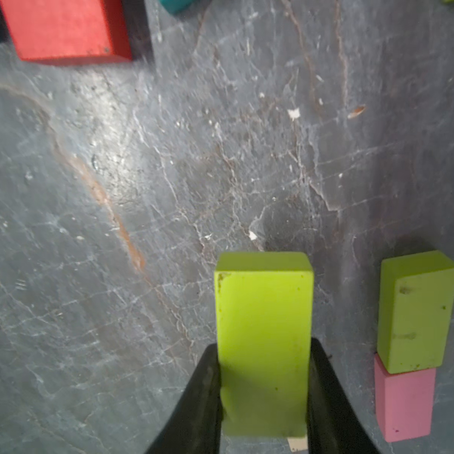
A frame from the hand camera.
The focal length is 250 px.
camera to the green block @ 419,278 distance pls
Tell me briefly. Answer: The camera is 11.6 cm from the green block @ 419,278.
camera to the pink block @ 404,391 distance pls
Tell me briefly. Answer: The camera is 14.5 cm from the pink block @ 404,391.
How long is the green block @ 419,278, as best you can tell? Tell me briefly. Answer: Probably 6.2 cm.
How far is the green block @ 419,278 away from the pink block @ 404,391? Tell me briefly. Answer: Just about 7.4 cm.
